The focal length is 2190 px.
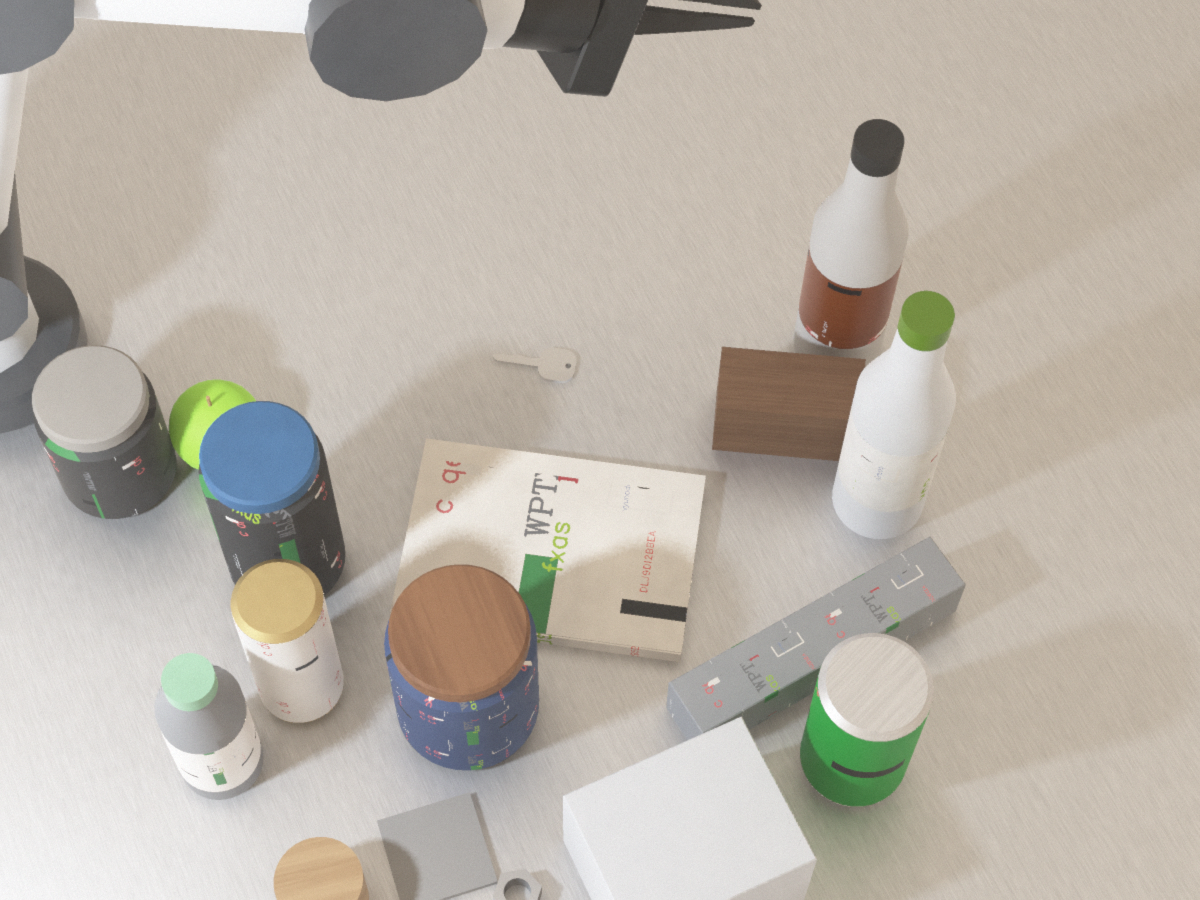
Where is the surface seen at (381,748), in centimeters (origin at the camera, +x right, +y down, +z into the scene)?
(-13.5, 18.4, 135.1)

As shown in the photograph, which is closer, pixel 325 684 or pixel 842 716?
pixel 842 716

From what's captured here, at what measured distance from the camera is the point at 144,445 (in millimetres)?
1362

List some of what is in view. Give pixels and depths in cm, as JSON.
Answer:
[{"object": "jar", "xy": [271, 491], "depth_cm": 126.5}]

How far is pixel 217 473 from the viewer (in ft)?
4.167

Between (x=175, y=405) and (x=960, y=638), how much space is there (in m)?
0.524

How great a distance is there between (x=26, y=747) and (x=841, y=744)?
19.72 inches

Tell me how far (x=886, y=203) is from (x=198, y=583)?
0.496 metres

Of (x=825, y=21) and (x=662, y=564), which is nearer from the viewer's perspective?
(x=662, y=564)

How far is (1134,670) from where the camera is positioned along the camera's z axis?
1381mm

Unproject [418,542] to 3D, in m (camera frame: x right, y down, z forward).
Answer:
(-0.116, 0.059, 1.402)

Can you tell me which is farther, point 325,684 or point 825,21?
point 825,21

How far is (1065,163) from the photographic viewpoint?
1563 millimetres

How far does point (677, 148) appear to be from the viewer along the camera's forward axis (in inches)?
61.63

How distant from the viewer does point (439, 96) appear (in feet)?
5.199

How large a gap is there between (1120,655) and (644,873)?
35.8 cm

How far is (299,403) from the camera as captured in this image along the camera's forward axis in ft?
4.805

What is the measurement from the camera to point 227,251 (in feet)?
4.988
